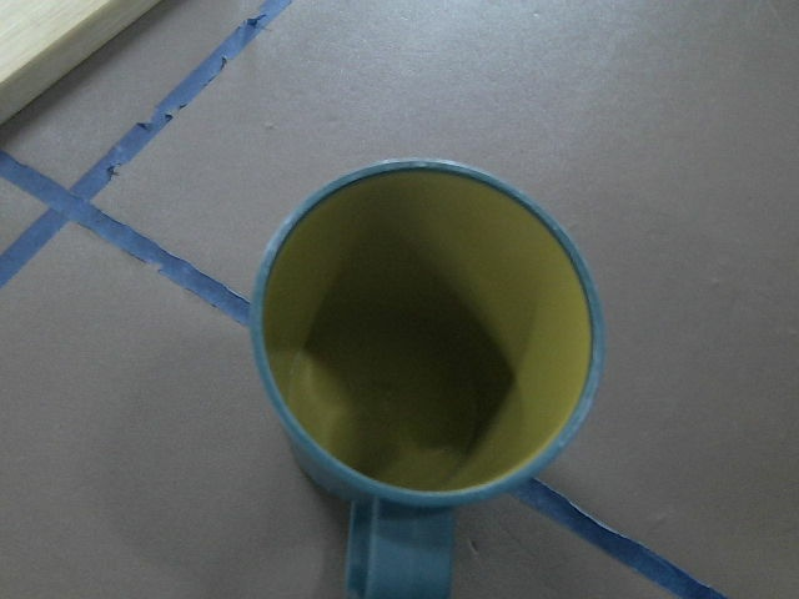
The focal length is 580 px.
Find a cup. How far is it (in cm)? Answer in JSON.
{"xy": [426, 318], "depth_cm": 21.7}
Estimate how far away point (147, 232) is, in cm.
23.3
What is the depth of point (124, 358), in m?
0.212
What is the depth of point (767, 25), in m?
0.348
